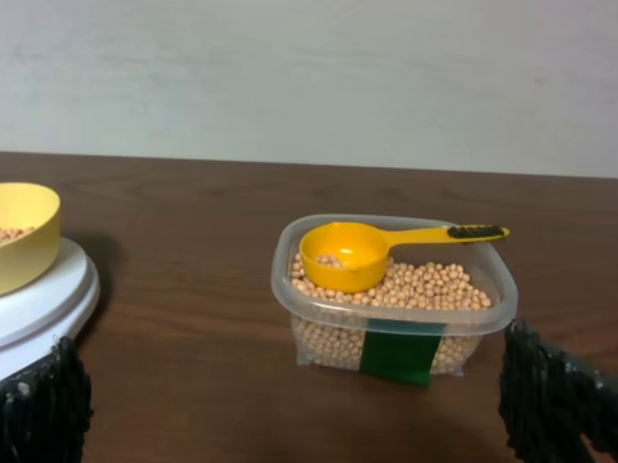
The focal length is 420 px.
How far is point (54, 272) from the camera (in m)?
0.328
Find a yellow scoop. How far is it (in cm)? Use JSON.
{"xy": [359, 243], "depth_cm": 32.2}
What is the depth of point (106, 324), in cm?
33.4
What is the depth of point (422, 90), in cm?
54.3
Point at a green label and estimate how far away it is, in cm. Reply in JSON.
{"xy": [397, 354], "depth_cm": 27.1}
